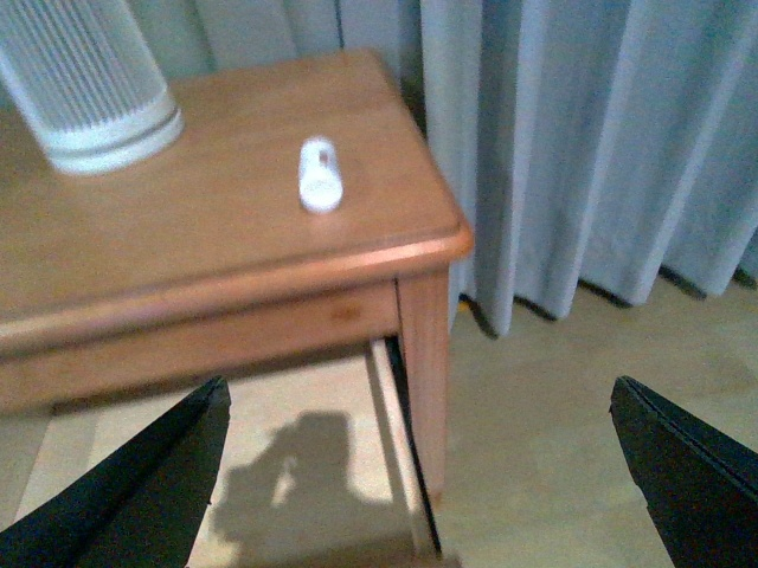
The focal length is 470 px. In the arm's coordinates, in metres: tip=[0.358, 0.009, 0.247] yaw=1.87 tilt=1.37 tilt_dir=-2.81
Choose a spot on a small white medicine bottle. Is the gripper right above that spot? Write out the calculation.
Small white medicine bottle: pixel (318, 176)
Where the gripper would land: (444, 564)
Offset right in the picture ≈ -0.062 m
Offset up in the picture ≈ 0.236 m
Picture right, in the arm's axes = (cos(yaw), sin(yaw)) = (cos(1.87), sin(1.87)) = (-0.295, 0.956)
Picture up, in the arm's axes = (-sin(yaw), cos(yaw)) = (-0.956, -0.295)
Move = offset right · picture right + offset up · picture up = -0.062 · (-0.295, 0.956) + 0.236 · (-0.956, -0.295) = (-0.207, -0.129) m
Target = tip + move = (0.358, 0.009) + (-0.207, -0.129) = (0.151, -0.120) m
Length of the move = √((-0.207)² + (-0.129)²) = 0.244 m
Lined up (within 0.02 m)? 0.244 ≥ 0.02, so no
